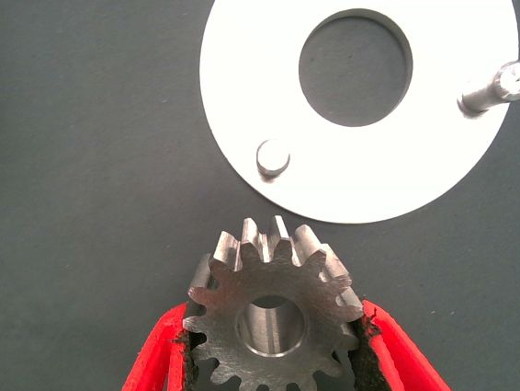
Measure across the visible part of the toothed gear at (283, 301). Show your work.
Actual span ≈ 3.8 cm
Edges: (208, 358), (338, 260)
Apparent span = √((338 - 208)² + (358 - 260)²) = 163 px
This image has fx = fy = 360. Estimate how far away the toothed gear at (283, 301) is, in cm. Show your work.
Distance = focal length × actual span / apparent span = 360 × 3.8 / 163 = 8.4 cm
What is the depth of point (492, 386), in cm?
17.6
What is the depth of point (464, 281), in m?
0.169
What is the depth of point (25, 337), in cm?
19.0
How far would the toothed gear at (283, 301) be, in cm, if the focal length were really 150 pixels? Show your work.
Distance = focal length × actual span / apparent span = 150 × 3.8 / 163 = 3.5 cm
